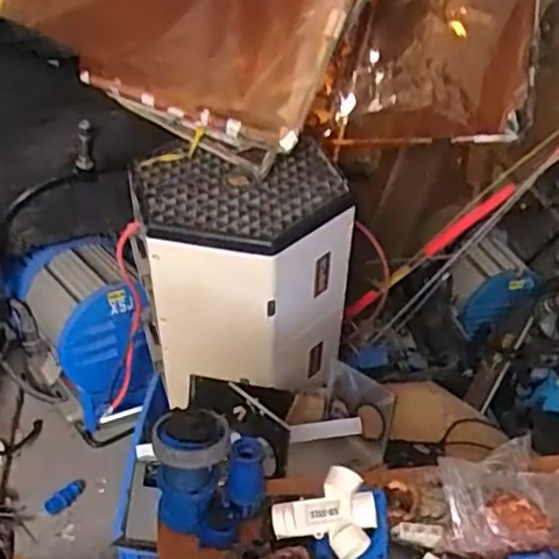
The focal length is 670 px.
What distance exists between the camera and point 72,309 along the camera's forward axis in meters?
1.848

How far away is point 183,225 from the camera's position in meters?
1.390

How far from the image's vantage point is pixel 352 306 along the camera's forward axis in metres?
2.015

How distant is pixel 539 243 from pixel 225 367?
4.541 ft

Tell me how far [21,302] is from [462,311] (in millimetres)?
1427

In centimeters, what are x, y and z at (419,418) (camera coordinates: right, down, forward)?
(33.5, 33.6, 160.3)

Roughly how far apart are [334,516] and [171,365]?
2.667ft

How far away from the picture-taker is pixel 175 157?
158.2 cm

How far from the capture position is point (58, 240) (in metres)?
1.911

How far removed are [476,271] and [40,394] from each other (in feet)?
4.784

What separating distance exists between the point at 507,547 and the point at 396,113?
118.6 cm

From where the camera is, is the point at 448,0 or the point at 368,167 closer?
the point at 448,0

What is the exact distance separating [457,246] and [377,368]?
403 millimetres

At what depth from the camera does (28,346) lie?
76.49 inches

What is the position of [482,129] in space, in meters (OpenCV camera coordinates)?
(0.468, -0.341, 1.610)

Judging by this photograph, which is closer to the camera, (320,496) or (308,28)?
(320,496)

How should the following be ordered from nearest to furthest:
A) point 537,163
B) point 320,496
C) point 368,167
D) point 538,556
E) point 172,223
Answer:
point 538,556, point 320,496, point 172,223, point 537,163, point 368,167

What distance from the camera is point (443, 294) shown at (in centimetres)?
229.7

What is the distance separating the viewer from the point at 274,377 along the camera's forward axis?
161.3 cm

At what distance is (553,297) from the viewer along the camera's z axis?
189.0cm

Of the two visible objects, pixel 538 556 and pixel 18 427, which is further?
pixel 18 427

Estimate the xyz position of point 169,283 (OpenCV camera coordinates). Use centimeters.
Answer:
(-24.2, 1.2, 148.1)

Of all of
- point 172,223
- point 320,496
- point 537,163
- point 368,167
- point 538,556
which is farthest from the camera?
point 368,167
